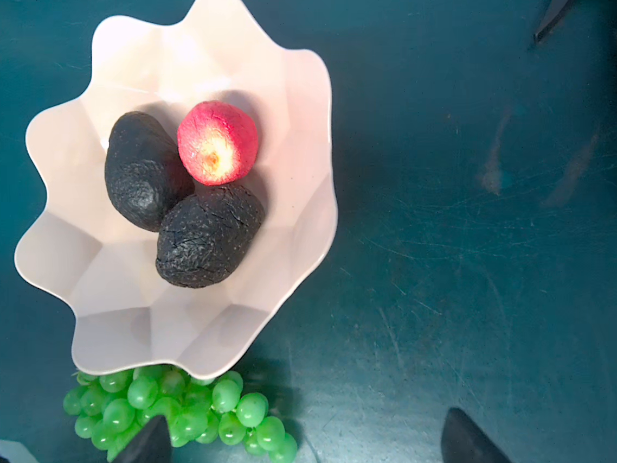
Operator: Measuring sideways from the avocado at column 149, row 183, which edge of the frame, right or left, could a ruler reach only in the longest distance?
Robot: right
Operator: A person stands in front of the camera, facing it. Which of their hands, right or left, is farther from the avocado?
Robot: left
